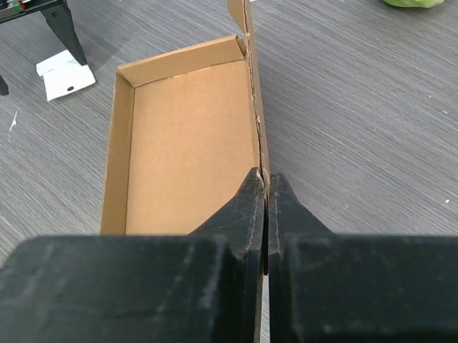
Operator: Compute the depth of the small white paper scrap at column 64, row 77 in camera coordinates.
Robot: About 37.7 cm.
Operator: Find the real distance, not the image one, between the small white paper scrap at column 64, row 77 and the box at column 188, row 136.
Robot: Roughly 16.6 cm.
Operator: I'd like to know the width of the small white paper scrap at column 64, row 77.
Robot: 4.8 cm wide.
